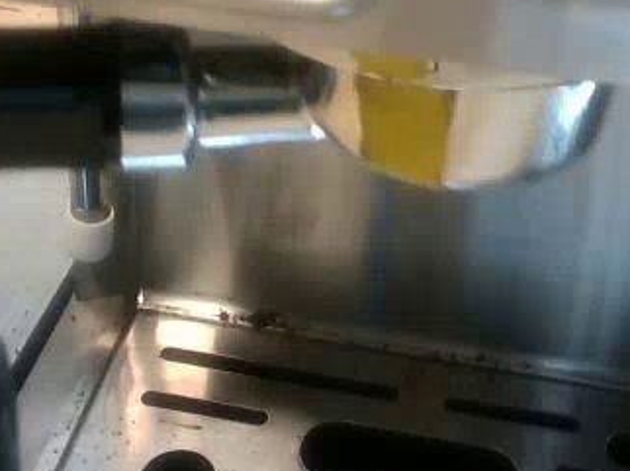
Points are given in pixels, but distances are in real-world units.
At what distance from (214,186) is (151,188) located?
1.8 cm

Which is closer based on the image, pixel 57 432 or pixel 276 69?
pixel 276 69

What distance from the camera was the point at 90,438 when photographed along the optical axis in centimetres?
31.9

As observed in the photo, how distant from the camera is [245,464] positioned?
1.020 ft

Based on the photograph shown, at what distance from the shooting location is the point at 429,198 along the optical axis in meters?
0.31

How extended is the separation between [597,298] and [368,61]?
16.6 centimetres

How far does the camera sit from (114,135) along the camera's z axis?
0.21 m

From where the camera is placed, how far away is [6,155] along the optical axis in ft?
0.68

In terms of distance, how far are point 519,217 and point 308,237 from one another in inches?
2.31

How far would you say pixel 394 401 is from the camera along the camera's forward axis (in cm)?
32.7

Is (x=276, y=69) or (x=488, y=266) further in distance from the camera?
(x=488, y=266)

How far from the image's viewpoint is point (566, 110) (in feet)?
0.65

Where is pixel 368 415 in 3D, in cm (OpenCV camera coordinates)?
(1.5, 4.8, 32.3)

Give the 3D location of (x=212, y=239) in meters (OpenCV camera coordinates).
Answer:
(-0.029, 0.001, 0.335)

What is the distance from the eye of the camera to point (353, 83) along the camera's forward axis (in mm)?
199

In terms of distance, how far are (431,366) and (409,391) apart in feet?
0.04

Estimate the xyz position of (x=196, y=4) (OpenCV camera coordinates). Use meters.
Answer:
(-0.015, -0.030, 0.155)

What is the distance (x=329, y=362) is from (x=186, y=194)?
6.2 cm

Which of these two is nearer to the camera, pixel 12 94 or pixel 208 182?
pixel 12 94

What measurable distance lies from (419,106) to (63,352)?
0.19 m

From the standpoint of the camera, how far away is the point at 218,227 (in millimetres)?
331
